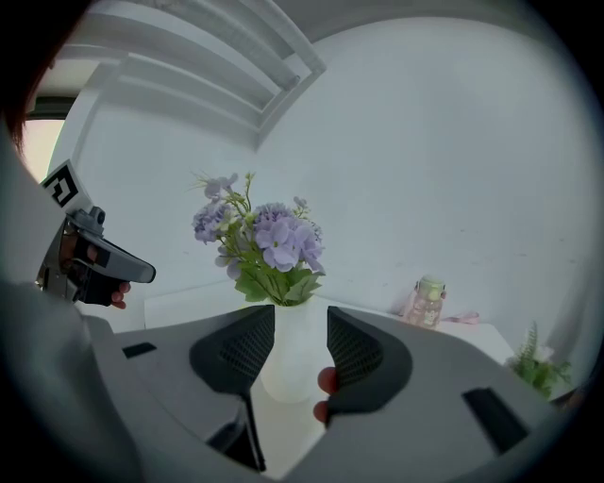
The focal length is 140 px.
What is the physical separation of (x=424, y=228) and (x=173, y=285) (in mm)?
1033

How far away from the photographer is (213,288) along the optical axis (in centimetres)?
64.3

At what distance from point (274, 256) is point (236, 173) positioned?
837mm

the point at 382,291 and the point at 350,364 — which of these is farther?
the point at 382,291

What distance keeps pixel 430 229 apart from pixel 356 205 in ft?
0.901

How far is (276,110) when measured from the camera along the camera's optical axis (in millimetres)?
746

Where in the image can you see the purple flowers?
(269, 235)

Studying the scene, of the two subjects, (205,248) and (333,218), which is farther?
(205,248)

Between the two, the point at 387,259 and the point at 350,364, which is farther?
the point at 387,259

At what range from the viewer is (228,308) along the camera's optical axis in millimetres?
492

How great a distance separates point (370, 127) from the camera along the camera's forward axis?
454mm

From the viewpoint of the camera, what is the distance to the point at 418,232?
394 mm

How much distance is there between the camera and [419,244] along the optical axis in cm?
39.4

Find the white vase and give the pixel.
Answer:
(292, 358)

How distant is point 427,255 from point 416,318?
0.695ft

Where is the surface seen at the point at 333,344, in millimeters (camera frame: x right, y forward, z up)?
(24, 95, -84)

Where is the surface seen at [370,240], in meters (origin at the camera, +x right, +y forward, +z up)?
(0.247, 0.489, -0.006)

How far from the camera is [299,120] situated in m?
0.644

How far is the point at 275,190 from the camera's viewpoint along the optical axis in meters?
0.750
